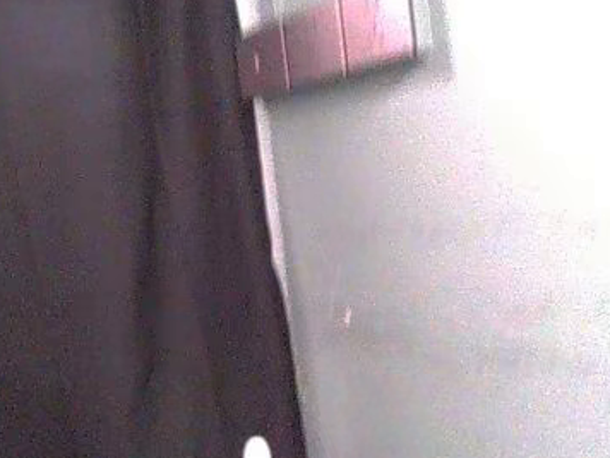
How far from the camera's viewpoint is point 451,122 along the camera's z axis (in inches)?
30.17

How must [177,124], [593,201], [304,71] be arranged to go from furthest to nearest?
[177,124] > [304,71] > [593,201]

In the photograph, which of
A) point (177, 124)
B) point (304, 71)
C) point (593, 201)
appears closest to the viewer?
point (593, 201)

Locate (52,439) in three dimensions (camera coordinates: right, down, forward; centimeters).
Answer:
(-32.5, 27.3, 83.1)

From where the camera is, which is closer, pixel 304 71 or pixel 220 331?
pixel 304 71

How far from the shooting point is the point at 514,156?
72.6 centimetres

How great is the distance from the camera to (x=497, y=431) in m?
0.772

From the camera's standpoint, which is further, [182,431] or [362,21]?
[182,431]

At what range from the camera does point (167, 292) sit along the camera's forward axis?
89.7 centimetres

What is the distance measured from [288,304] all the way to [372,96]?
12.05 inches

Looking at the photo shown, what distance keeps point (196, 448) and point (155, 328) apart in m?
0.179

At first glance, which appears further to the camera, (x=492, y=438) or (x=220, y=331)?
(x=220, y=331)

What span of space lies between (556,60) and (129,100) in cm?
50.0

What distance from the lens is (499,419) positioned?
0.769 metres

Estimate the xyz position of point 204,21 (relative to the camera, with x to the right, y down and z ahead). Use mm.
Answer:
(-135, -278, 897)

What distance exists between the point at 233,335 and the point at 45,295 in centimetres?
25.6

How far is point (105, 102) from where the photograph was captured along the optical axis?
84.7 centimetres

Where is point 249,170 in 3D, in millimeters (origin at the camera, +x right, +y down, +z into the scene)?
(-77, -79, 915)

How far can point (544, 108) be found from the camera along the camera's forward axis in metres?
0.702

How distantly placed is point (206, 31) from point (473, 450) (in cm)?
61.6

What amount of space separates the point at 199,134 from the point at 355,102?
0.213m

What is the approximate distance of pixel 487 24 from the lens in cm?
72.9

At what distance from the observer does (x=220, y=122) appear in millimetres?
906
